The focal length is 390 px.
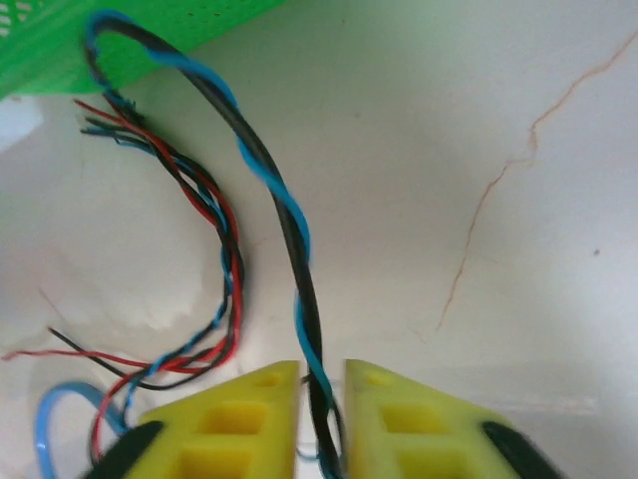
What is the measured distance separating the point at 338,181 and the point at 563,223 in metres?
0.091

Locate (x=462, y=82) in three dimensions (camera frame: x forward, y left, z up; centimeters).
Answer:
(14.9, -5.5, 6.0)

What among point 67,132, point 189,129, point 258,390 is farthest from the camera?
point 67,132

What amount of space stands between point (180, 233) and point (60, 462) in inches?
11.36

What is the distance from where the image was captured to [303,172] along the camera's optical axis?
18.9 centimetres

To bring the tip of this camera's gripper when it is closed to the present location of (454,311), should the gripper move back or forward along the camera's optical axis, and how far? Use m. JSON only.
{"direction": "forward", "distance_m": 0.068}

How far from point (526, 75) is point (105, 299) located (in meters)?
0.295

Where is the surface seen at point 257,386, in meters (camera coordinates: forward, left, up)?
(0.077, 0.012, -0.029)

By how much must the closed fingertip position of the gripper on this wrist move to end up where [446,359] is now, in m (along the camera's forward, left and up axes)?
(0.072, -0.054, -0.018)

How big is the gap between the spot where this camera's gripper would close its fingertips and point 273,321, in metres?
0.120

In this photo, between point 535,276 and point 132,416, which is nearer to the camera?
point 535,276

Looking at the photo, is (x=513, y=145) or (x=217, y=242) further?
(x=217, y=242)

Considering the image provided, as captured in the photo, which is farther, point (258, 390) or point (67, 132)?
point (67, 132)

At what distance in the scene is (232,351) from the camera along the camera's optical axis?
22.6 cm

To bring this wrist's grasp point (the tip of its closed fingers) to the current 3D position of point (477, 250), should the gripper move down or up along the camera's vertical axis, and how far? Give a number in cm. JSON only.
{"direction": "up", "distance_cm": 2.9}

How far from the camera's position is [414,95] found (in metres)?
0.158

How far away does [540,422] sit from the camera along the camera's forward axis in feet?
0.495

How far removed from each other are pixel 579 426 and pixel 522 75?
5.14 inches

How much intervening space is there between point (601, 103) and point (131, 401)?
0.327 m

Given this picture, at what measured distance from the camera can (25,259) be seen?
343mm

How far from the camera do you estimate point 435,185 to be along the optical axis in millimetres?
159

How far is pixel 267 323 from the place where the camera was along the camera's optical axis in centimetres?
21.3

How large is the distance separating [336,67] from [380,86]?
2.3 centimetres

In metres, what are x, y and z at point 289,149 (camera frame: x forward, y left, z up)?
(0.191, 0.013, 0.044)

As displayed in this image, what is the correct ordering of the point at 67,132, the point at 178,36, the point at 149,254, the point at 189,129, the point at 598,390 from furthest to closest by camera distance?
the point at 67,132 > the point at 149,254 > the point at 189,129 > the point at 178,36 > the point at 598,390

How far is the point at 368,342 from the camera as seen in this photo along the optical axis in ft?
0.603

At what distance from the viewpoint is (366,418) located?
0.066 metres
